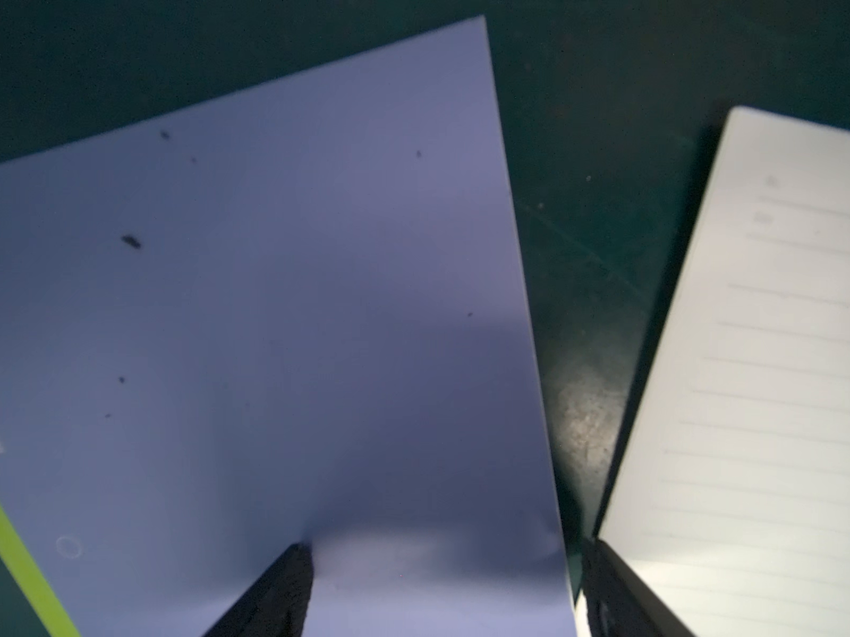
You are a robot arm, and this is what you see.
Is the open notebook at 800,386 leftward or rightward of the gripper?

right

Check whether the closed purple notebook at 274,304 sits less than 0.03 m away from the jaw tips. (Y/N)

N

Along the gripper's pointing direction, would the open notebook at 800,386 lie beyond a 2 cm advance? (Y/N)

N

